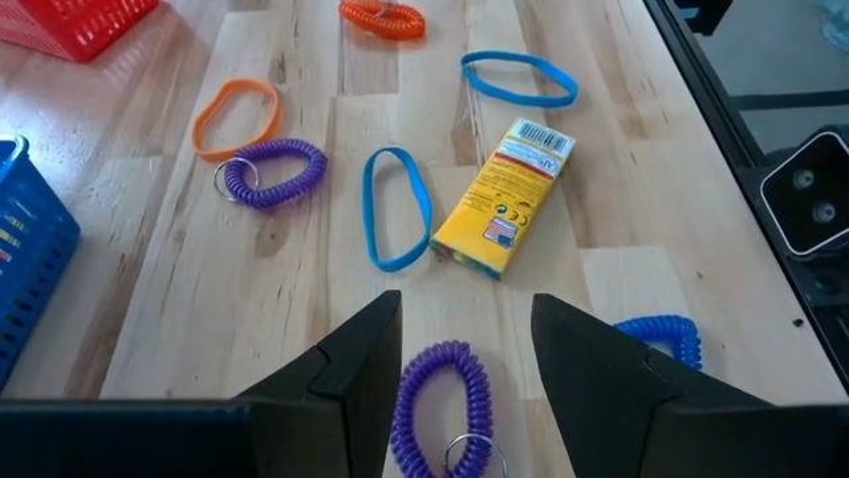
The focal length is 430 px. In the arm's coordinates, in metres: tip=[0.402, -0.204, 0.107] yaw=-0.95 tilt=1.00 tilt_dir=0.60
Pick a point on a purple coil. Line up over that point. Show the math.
Purple coil: pixel (445, 397)
Where the gripper would land: (445, 412)
Gap right in the picture ≈ 0.000 m
Gap up in the picture ≈ 0.005 m
Picture right, in the arm's axes = (cos(yaw), sin(yaw)) = (cos(-0.95), sin(-0.95)) = (0.582, -0.813)
Picture up, in the arm's axes = (-sin(yaw), cos(yaw)) = (0.813, 0.582)
Move = gap right · picture right + gap up · picture up = 0.000 · (0.582, -0.813) + 0.005 · (0.813, 0.582) = (0.004, 0.003) m
Goal = tip + move = (0.402, -0.204) + (0.004, 0.003) = (0.406, -0.201) m
Distance to move = √(0.004² + 0.003²) = 0.005 m
Already lined up (within 0.02 m)? 0.005 < 0.02, so yes
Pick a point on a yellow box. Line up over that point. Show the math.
Yellow box: pixel (504, 197)
Where the gripper would land: (445, 412)
Gap right in the picture ≈ 0.030 m
Gap up in the picture ≈ 0.095 m
Picture right, in the arm's axes = (cos(yaw), sin(yaw)) = (cos(-0.95), sin(-0.95)) = (0.582, -0.813)
Picture up, in the arm's axes = (-sin(yaw), cos(yaw)) = (0.813, 0.582)
Move = gap right · picture right + gap up · picture up = 0.030 · (0.582, -0.813) + 0.095 · (0.813, 0.582) = (0.095, 0.031) m
Goal = tip + move = (0.402, -0.204) + (0.095, 0.031) = (0.497, -0.173) m
Distance to move = √(0.095² + 0.031²) = 0.100 m
Already lined up (within 0.02 m)? 0.100 ≥ 0.02, so no
